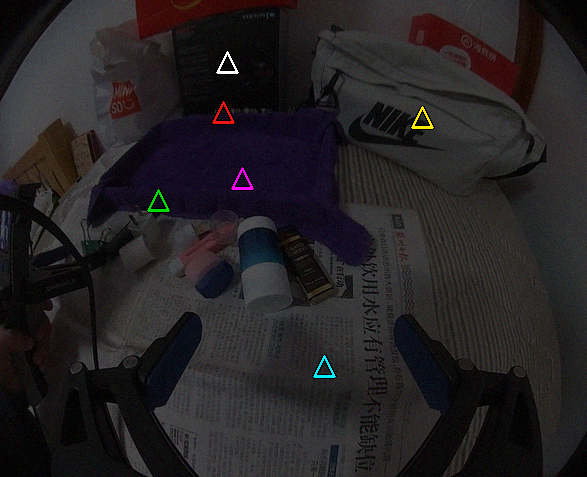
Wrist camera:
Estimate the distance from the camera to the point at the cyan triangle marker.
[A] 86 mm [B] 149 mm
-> B
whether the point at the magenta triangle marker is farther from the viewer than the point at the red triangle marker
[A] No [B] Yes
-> A
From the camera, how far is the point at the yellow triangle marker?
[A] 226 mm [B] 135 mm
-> A
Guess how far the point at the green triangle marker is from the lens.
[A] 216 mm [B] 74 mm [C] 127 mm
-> A
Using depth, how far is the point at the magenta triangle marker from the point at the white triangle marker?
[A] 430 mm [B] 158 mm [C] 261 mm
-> C
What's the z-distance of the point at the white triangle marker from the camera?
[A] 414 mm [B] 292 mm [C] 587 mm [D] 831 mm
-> B
